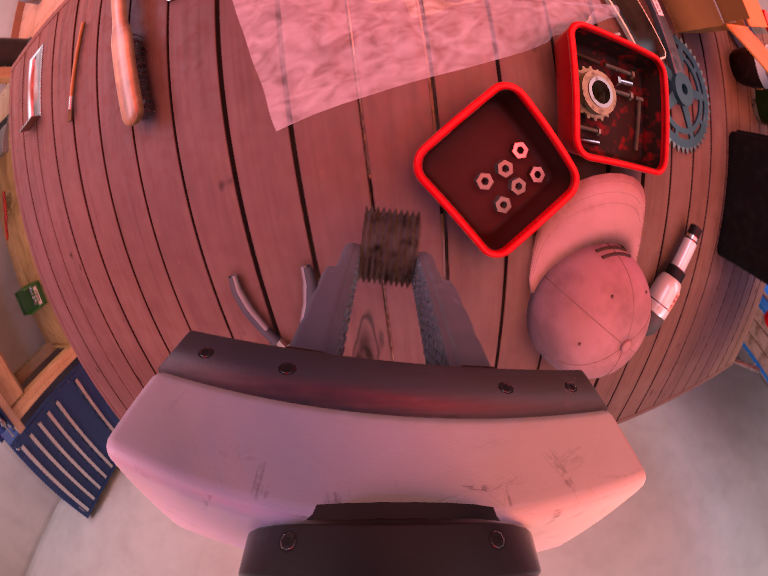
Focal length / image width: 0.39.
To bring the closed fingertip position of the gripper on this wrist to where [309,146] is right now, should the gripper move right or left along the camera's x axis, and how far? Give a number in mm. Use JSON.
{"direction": "left", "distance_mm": 72}

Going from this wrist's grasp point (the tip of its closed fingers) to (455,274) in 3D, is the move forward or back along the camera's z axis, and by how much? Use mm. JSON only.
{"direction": "forward", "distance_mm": 101}

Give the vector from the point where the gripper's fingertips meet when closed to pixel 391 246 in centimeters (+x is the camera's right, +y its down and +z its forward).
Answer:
(0.3, -0.9, -1.8)

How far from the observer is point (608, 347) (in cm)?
23.8

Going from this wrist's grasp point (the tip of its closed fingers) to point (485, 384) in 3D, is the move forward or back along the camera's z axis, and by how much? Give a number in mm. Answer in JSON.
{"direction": "back", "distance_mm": 133}

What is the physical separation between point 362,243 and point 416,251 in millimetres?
35

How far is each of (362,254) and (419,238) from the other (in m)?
0.039

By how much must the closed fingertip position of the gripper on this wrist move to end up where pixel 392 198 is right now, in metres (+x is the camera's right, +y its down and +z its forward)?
(0.006, -0.068, 0.067)

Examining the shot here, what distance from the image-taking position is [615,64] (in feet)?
0.624

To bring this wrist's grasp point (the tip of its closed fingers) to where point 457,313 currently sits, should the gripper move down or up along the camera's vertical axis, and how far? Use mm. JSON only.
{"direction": "down", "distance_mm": 29}

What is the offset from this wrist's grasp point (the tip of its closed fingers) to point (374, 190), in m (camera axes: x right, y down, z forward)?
(-0.011, -0.075, 0.064)

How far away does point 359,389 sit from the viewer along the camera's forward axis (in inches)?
2.69

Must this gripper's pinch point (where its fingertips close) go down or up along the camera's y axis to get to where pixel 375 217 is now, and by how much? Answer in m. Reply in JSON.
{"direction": "up", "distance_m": 0.028}

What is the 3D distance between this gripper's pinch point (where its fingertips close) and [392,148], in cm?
12.1

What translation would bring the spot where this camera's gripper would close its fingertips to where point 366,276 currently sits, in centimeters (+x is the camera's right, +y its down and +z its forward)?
(-1.4, 0.9, 0.1)

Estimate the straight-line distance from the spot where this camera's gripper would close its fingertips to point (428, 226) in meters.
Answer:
0.099

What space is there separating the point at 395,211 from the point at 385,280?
0.048 m

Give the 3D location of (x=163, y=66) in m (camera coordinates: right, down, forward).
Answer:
(-0.243, -0.244, 0.197)

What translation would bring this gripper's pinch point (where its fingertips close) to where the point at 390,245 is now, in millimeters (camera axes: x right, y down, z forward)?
(2, -10, -17)

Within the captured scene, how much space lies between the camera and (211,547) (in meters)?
0.848
